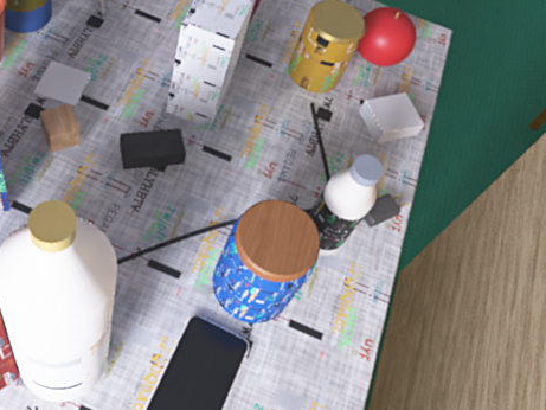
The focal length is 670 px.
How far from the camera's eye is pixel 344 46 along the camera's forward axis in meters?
0.83

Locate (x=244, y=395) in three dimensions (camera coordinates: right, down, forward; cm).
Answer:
(-3.0, 19.4, 70.8)

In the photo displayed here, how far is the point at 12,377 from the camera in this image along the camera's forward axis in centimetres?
64.0

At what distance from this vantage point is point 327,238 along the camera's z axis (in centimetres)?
76.6

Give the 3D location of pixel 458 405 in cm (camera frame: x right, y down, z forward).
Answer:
(28.3, 30.6, 109.9)

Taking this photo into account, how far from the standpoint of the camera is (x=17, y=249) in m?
0.44

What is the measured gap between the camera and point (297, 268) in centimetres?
64.1

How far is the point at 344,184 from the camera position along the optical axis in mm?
697

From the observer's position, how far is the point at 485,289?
1171mm

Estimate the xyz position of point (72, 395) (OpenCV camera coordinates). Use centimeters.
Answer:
(-19.2, 18.2, 64.7)

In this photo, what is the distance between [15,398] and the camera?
0.65 meters

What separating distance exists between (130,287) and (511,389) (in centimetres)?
54.8

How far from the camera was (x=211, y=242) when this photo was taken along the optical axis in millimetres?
777
